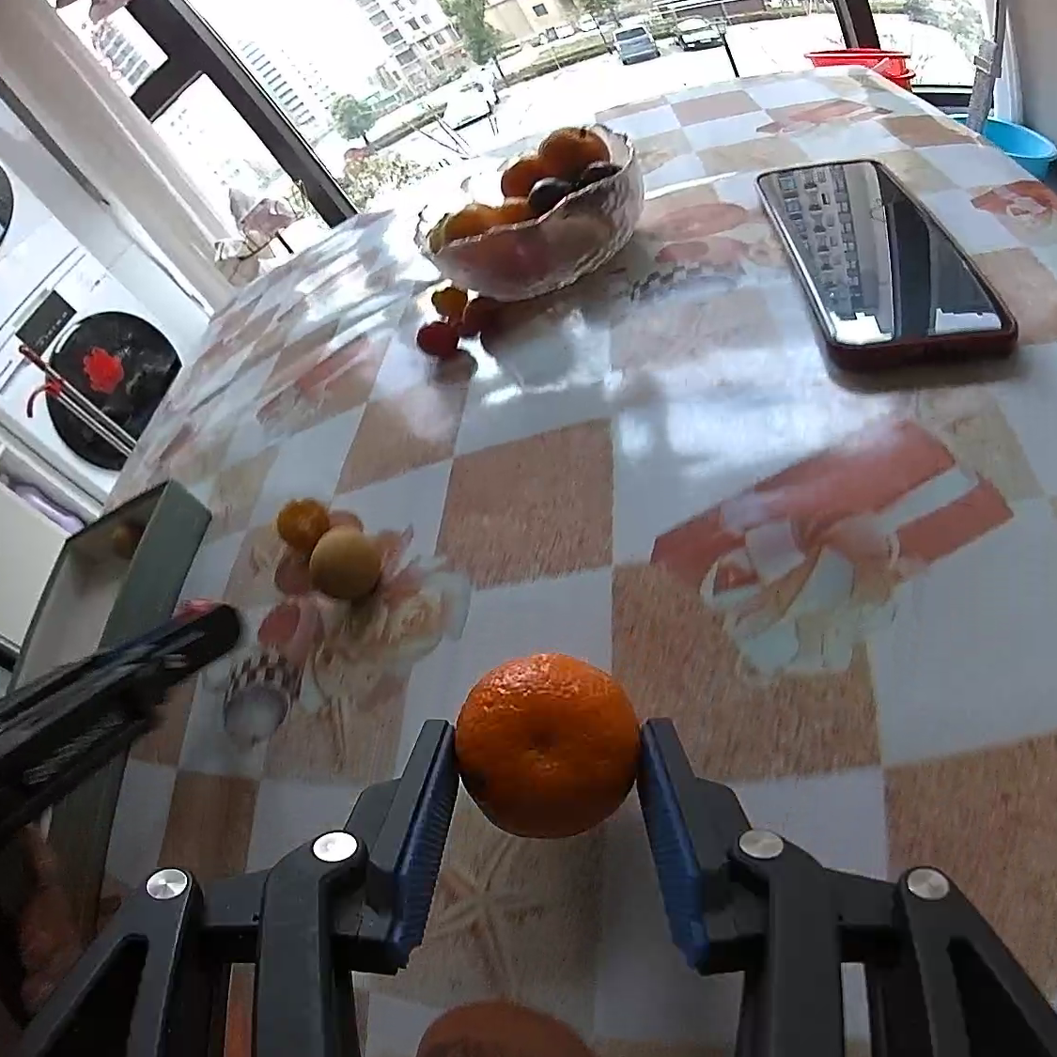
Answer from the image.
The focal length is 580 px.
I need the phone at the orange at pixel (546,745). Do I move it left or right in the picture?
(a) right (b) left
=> b
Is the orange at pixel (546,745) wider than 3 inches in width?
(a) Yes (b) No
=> b
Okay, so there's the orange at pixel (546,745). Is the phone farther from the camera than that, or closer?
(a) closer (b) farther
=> b
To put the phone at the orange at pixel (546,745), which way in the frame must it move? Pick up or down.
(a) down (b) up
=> a
